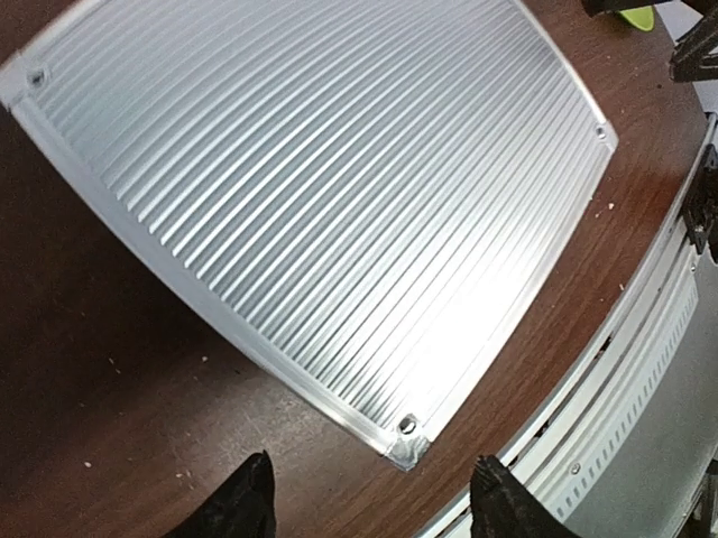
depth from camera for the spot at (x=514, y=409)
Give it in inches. Depth: 8.9 inches.
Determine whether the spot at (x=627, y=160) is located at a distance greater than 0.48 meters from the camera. No
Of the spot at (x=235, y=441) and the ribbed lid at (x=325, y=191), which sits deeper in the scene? Looks like the spot at (x=235, y=441).
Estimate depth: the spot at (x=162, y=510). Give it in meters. Maybe 0.147 meters.
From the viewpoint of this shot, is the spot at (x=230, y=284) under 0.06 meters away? No
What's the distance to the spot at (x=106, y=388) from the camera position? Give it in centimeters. The spot at (x=106, y=388) sits about 13.9 centimeters away.
